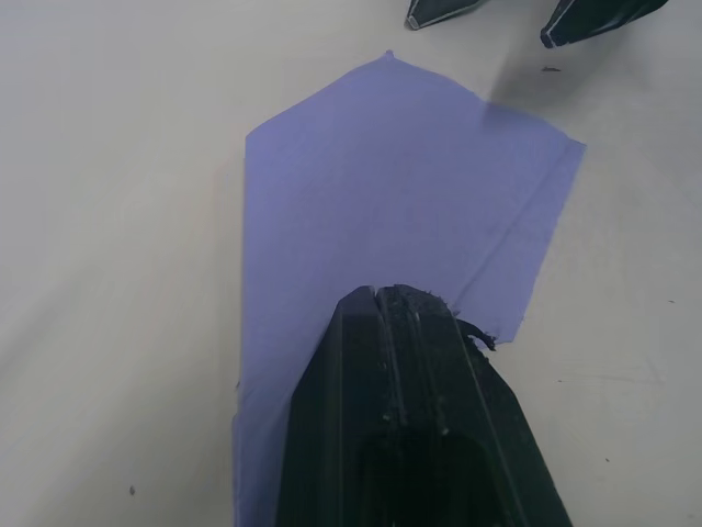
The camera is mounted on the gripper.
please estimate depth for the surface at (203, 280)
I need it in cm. about 10.3 cm
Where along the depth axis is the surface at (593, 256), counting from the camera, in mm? about 107 mm
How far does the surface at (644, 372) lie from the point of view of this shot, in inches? about 3.7 in
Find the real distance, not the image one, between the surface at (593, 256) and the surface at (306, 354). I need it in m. about 0.075 m
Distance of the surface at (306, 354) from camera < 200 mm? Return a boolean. true
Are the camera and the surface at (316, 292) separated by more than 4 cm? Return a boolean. true
